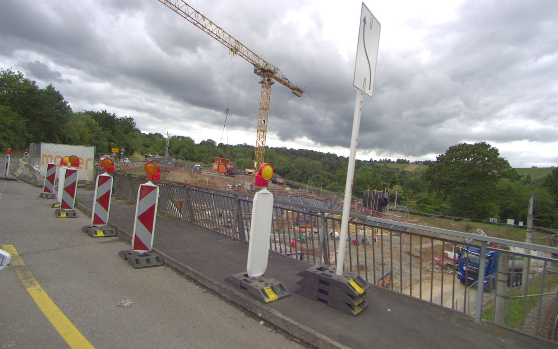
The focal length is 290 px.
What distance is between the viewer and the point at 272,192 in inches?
146

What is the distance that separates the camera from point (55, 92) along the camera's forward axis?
46053 millimetres

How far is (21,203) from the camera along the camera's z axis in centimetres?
853

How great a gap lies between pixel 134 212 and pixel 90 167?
9.20 meters

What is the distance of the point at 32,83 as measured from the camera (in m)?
44.3

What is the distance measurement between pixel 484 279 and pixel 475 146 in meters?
59.5

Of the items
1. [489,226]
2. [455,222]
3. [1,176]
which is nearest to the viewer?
[1,176]

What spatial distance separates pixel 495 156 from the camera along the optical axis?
7499 cm

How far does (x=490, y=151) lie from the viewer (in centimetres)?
7254

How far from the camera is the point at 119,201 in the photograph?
32.8 feet

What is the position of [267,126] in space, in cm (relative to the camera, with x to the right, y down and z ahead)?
(-303, -1245, 6654)

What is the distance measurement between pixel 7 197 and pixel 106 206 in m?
6.22

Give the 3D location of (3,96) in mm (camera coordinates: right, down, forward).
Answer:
(-39741, -11911, 41201)

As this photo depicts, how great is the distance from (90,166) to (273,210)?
1506 centimetres

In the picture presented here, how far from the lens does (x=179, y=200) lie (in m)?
8.07

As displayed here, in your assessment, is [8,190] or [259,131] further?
[259,131]

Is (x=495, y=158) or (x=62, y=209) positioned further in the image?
(x=495, y=158)

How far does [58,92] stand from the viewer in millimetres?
45960

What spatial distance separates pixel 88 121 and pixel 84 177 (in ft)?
237

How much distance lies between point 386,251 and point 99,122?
7963 cm

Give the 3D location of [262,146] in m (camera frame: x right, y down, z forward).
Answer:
(-4.10, -8.19, 67.55)

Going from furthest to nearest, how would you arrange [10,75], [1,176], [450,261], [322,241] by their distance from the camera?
[10,75], [322,241], [450,261], [1,176]

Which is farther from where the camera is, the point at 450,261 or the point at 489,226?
the point at 489,226
